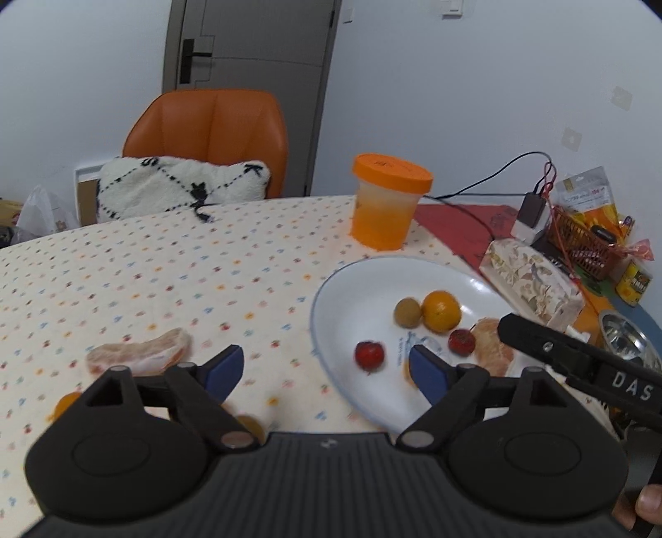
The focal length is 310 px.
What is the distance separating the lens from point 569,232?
1.706 ft

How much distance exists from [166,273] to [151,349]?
0.119m

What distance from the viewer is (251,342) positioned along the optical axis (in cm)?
24.0

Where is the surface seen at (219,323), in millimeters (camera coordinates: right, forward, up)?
(-93, 249, -40)

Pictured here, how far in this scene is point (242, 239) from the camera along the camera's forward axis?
0.365m

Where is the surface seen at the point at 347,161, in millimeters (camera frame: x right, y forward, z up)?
(97, 1468, 579)

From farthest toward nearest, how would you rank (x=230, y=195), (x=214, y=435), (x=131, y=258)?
(x=230, y=195) → (x=131, y=258) → (x=214, y=435)

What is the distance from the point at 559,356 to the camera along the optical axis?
4.54 inches

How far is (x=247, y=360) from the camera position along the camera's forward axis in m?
0.225

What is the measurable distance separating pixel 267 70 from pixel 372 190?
1396 mm

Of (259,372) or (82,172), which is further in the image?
(82,172)

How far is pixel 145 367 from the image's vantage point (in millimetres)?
180

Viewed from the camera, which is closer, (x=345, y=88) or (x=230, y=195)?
(x=230, y=195)

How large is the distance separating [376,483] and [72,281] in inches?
13.92

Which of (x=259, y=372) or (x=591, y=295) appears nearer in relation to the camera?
(x=259, y=372)

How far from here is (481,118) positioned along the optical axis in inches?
30.67

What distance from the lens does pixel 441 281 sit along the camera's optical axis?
30.0 centimetres

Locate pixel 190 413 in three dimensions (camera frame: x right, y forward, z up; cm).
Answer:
(-3.5, 6.8, -3.5)

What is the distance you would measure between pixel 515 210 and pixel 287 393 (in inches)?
30.78

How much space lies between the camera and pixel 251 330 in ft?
0.818

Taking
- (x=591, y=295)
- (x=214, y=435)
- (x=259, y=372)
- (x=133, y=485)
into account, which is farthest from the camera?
(x=591, y=295)

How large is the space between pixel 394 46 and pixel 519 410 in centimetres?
137.3

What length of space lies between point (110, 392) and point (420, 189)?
0.350m
